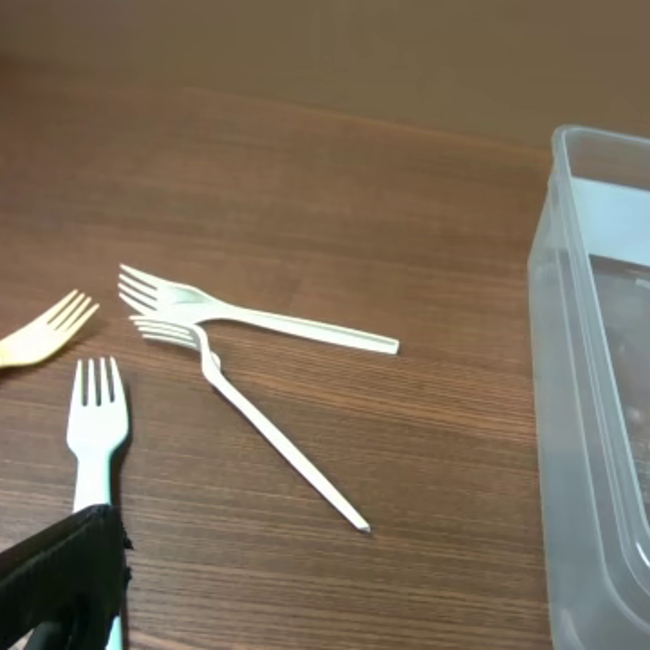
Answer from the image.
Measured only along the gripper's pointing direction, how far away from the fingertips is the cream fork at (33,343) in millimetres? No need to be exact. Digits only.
195
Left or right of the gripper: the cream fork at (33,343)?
left
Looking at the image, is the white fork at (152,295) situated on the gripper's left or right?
left
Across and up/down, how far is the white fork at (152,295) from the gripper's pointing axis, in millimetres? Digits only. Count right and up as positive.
(-152, -64)
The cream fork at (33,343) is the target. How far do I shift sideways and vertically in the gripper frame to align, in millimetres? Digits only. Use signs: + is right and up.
(-194, -68)
